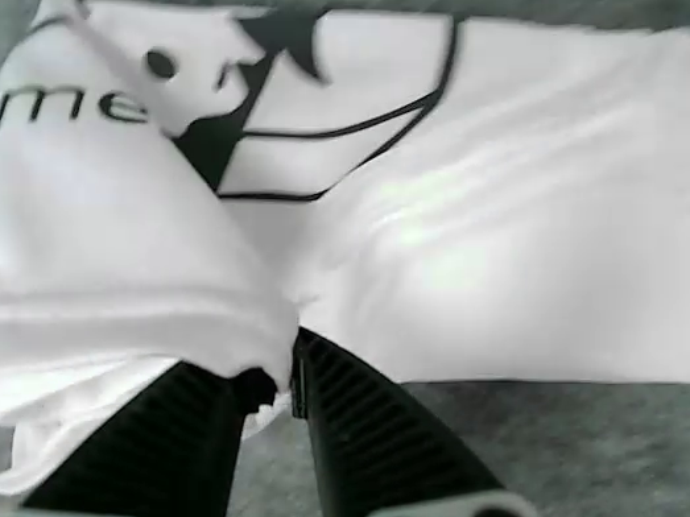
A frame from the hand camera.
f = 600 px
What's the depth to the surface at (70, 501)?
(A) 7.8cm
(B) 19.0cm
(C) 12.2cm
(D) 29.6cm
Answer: (A) 7.8cm
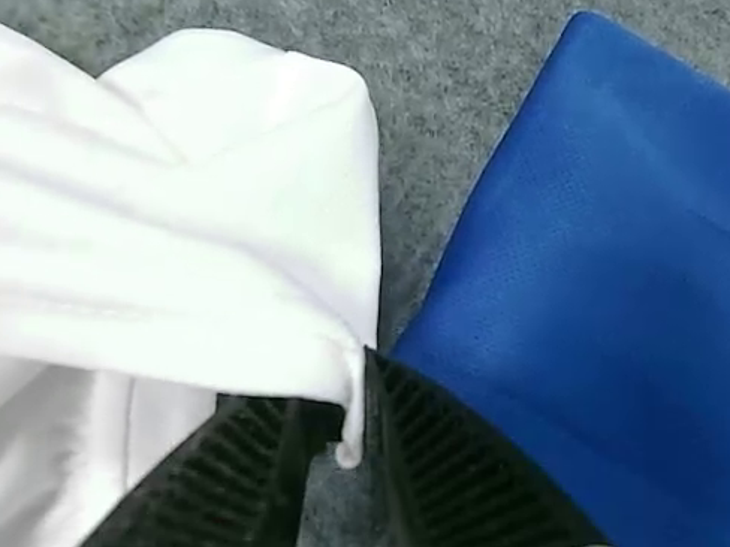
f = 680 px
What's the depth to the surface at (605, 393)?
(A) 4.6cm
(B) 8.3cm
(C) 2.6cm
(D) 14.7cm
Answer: (D) 14.7cm
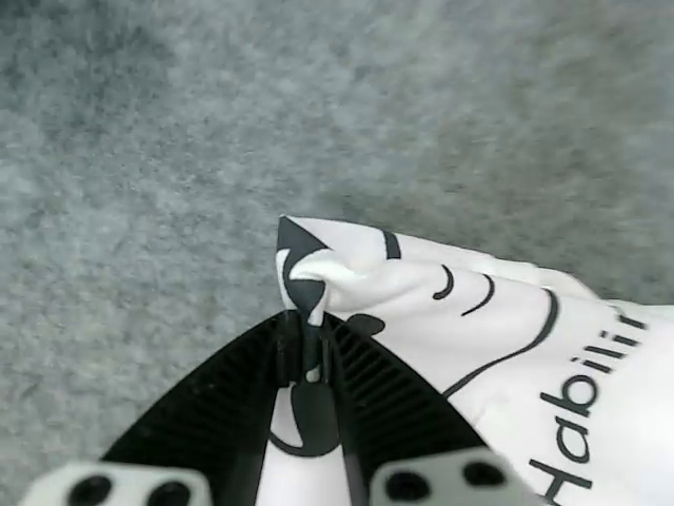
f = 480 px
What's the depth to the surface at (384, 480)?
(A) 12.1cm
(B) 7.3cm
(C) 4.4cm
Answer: (B) 7.3cm
